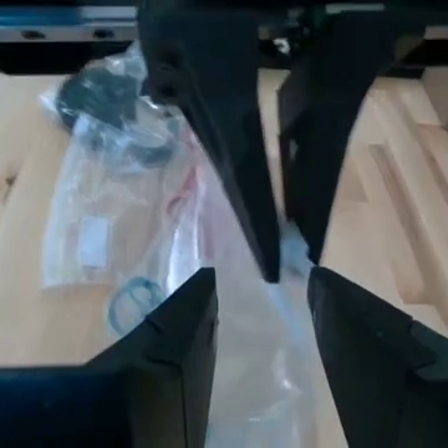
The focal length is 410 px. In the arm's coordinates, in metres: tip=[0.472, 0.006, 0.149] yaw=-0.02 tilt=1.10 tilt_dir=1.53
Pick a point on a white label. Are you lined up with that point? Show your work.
White label: at (93, 230)
Going straight down, the gripper lands at: (237, 445)
Gap right in the image ≈ -0.111 m
Gap up in the image ≈ 0.144 m
Image right, in the arm's axes = (cos(yaw), sin(yaw)) = (cos(-0.02), sin(-0.02)) = (1.000, -0.020)
Image up, in the arm's axes = (-sin(yaw), cos(yaw)) = (0.020, 1.000)
Move = gap right × image right + gap up × image up = -0.111 × (1.000, -0.020) + 0.144 × (0.020, 1.000) = (-0.108, 0.146) m
New position = tip + move = (0.472, 0.006) + (-0.108, 0.146) = (0.364, 0.152) m
Distance to move = √((-0.108)² + 0.146²) = 0.182 m
Lined up (within 0.02 m)? 0.182 ≥ 0.02, so no
